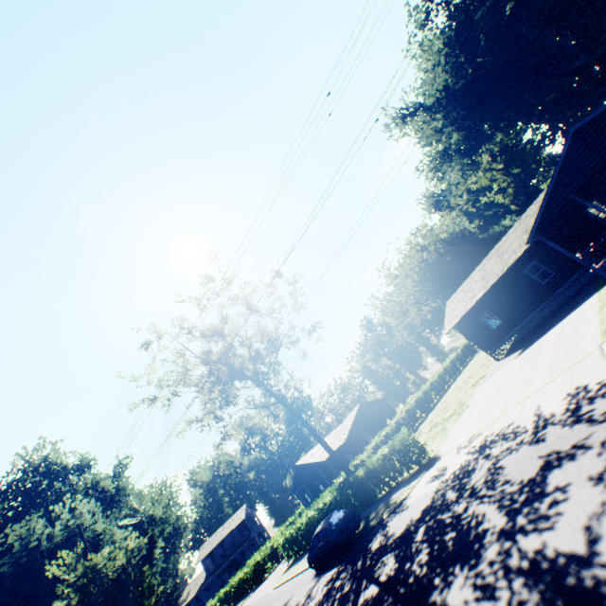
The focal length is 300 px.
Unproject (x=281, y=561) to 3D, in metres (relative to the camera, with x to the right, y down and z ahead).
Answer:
(-2.51, 30.56, 35.75)

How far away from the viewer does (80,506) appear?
29062mm

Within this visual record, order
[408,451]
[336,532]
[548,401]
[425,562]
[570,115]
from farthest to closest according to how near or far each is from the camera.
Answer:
[570,115], [408,451], [336,532], [548,401], [425,562]

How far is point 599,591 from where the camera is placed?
414 cm

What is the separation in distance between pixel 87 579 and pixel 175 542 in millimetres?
81319

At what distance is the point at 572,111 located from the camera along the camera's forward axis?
42.6 meters

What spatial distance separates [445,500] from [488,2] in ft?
140

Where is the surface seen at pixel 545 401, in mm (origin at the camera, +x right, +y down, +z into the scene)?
(8535, 3444, 10648)

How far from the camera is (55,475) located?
114ft

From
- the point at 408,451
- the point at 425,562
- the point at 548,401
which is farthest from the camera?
the point at 408,451

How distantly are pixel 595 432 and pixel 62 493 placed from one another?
140 ft

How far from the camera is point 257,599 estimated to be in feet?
90.3

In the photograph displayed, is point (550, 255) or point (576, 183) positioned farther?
point (550, 255)

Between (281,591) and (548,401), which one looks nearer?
(548,401)

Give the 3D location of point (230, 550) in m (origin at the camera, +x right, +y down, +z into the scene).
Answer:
(-13.62, 46.55, 56.97)

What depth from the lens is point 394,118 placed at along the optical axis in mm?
45969

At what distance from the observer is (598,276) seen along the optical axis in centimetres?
2034

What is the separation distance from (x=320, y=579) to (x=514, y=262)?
23702mm

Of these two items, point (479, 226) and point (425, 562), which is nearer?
point (425, 562)

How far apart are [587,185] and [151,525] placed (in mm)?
51993

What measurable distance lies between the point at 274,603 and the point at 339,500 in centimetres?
761

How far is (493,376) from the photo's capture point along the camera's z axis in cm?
2212

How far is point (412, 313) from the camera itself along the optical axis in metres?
55.6
